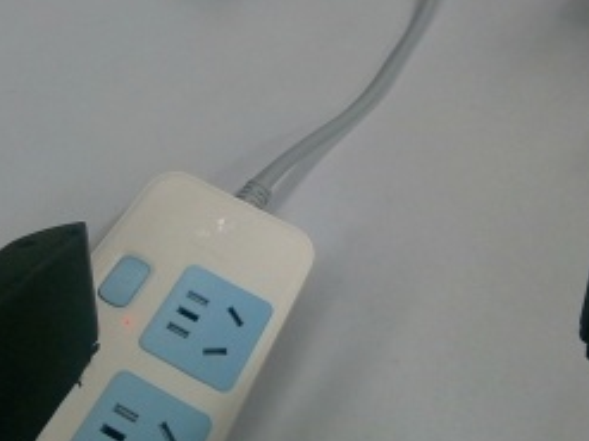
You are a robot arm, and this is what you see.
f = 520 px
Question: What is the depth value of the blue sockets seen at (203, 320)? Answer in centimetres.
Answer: It's roughly 17.6 centimetres from the lens.

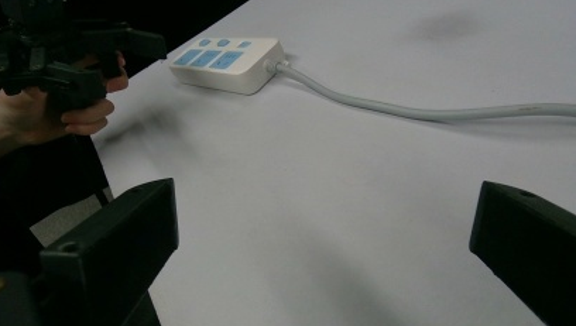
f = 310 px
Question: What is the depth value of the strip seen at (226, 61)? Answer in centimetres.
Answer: It's roughly 34.8 centimetres from the lens.

